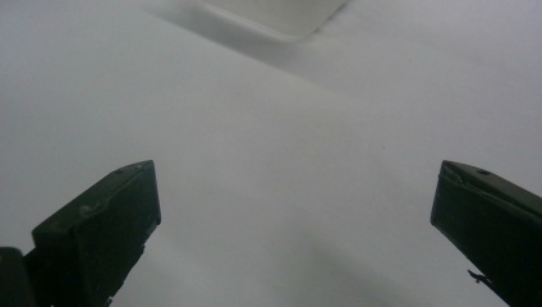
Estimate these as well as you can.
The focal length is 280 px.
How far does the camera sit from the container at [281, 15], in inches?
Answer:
10.2 in.
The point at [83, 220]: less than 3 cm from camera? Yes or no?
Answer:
No.
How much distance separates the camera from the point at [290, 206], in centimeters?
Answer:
16.0 cm.
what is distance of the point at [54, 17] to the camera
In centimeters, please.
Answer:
27.3 cm.
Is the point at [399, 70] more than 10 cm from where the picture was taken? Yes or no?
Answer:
Yes.
